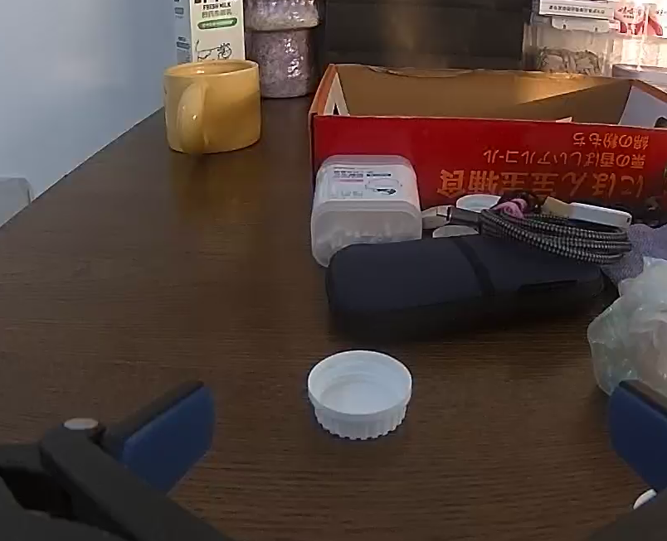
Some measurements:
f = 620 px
Q: in the picture how much farther away point (333, 70) is than point (162, 189)
Answer in centimeters.
A: 8.6cm.
Q: in the picture how much farther away point (257, 294) is than point (537, 362)
Answer in centimeters.
A: 6.4cm.
Q: in the picture how much farther away point (470, 162) is than point (427, 344)
Answer in centimeters.
A: 11.7cm.
Q: what depth is point (40, 128) at
Answer in centimeters.
A: 95.9cm.
Q: What is the Euclidean distance between point (427, 344) and point (162, 189) in centimeters?
A: 29.1cm.
